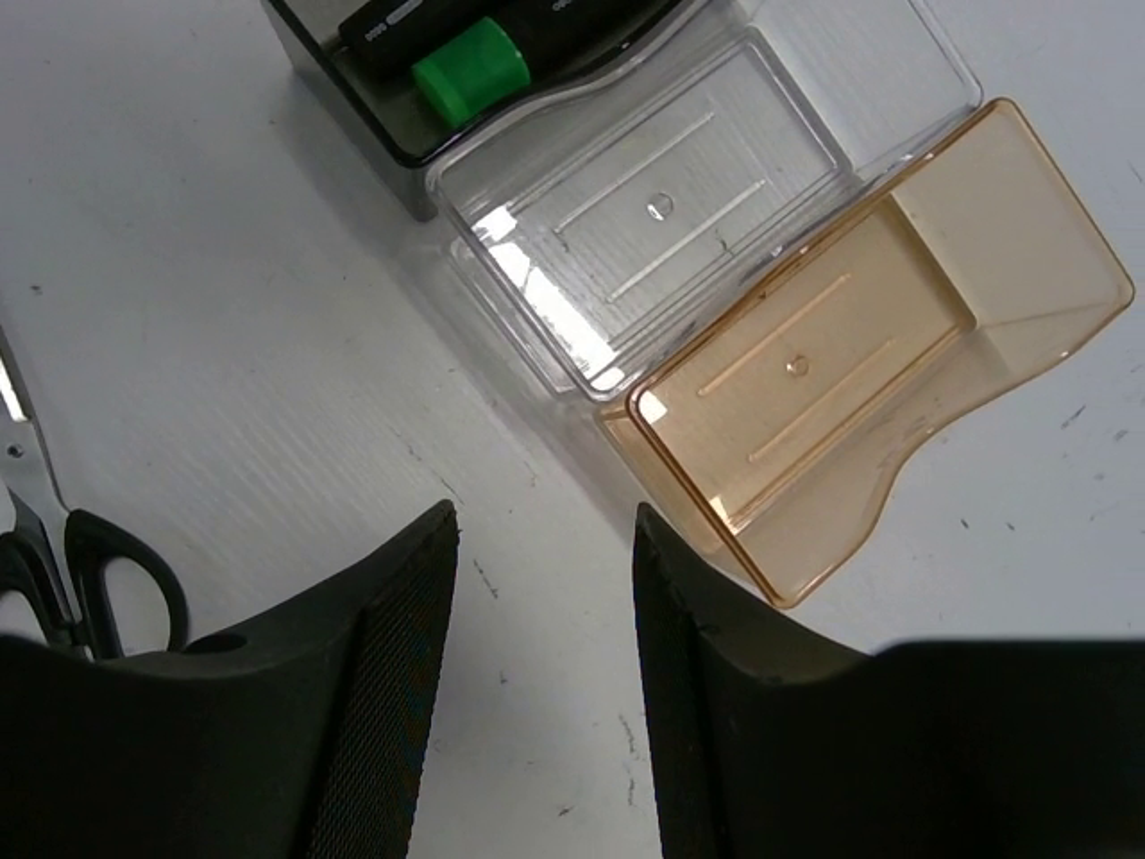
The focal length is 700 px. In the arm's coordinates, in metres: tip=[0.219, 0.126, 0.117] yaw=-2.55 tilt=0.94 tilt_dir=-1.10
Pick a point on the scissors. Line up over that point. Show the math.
Scissors: pixel (58, 550)
Where the gripper would land: (506, 496)
Error right in the picture ~ -0.147 m
Error up in the picture ~ -0.018 m
Picture right, in the arm's axes = (cos(yaw), sin(yaw)) = (cos(-2.55), sin(-2.55)) = (-0.830, -0.558)
Picture up, in the arm's axes = (-sin(yaw), cos(yaw)) = (0.558, -0.830)
Move = error right * picture right + error up * picture up = -0.147 * (-0.830, -0.558) + (-0.018) * (0.558, -0.830) = (0.112, 0.097) m
Target = tip + move = (0.219, 0.126) + (0.112, 0.097) = (0.331, 0.223) m
Length of the move = sqrt(0.112**2 + 0.097**2) = 0.148 m
Lined up before moving (within 0.02 m)? 0.148 >= 0.02, so no
